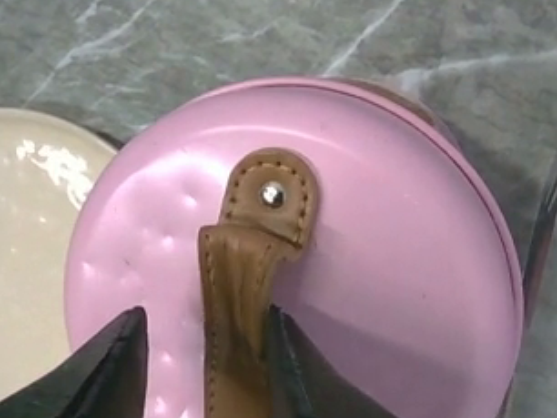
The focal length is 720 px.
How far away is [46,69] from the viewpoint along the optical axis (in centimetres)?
32.9

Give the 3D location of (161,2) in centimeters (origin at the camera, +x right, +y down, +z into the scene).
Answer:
(-5.2, -9.0, 31.4)

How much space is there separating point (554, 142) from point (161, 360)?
0.20 metres

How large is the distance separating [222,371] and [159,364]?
0.02 metres

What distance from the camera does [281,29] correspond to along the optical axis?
0.31 m

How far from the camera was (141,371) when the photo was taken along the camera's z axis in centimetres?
14.1

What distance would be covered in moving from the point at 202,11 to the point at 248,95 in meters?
0.17

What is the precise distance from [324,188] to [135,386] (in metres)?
0.06

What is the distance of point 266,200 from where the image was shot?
0.15 metres

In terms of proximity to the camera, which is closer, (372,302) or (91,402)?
(91,402)

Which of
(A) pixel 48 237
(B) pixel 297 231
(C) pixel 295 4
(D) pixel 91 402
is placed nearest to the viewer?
(D) pixel 91 402

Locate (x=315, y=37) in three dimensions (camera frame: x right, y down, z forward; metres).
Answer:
(0.015, -0.072, 0.305)

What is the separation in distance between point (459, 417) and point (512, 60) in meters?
0.18

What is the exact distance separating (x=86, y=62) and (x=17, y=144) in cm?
5.0

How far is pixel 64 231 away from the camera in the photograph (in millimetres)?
334

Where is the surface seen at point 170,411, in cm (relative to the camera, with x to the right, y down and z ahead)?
(-2.6, 4.8, 16.6)

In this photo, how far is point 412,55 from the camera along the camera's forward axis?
0.30 m

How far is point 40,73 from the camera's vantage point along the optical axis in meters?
0.33

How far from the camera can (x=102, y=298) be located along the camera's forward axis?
0.17 meters

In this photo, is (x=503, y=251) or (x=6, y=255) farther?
(x=6, y=255)

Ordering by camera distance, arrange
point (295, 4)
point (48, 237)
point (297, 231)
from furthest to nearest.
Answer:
point (48, 237) → point (295, 4) → point (297, 231)

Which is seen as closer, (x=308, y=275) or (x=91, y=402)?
(x=91, y=402)

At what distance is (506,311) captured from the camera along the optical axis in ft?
0.50
